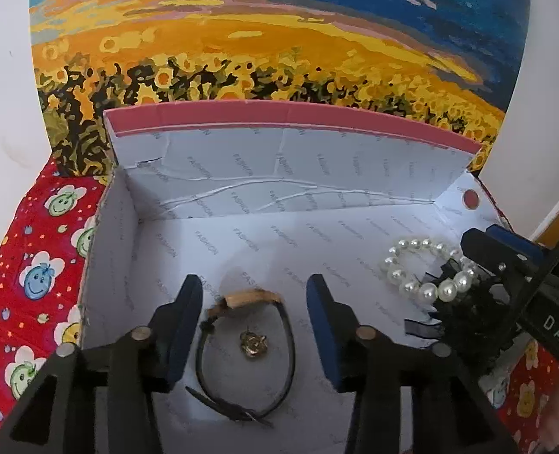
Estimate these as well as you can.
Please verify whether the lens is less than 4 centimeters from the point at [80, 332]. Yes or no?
no
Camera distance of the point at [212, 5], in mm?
121 millimeters from the camera.
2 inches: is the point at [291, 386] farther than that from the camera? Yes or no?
yes
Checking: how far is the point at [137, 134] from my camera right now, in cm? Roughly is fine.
Maybe 11 centimeters.
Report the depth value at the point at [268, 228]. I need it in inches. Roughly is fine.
The point at [268, 228] sits about 7 inches away.
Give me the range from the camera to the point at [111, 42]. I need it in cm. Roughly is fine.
Approximately 12 centimeters.
